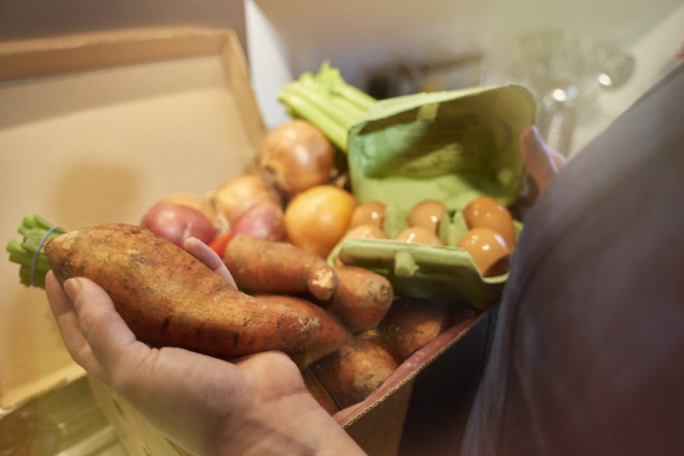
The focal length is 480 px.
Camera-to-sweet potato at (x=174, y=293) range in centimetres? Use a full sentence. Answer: From the viewpoint of this photo, the sweet potato at (x=174, y=293) is 27.5 cm away.
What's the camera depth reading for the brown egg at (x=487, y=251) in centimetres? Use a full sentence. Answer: The brown egg at (x=487, y=251) has a depth from the camera of 39.5 cm.
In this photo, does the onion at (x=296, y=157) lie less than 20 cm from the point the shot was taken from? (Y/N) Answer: N
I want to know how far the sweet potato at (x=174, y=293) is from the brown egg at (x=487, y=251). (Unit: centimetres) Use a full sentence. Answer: The vector from the sweet potato at (x=174, y=293) to the brown egg at (x=487, y=251) has a length of 24.8 cm.
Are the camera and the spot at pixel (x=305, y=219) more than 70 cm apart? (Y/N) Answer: N
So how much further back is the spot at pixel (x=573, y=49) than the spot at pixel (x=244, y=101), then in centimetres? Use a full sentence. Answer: The distance from the camera to the spot at pixel (x=573, y=49) exceeds that to the spot at pixel (x=244, y=101) by 16.6 cm.
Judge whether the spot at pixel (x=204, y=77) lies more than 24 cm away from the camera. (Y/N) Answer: Y
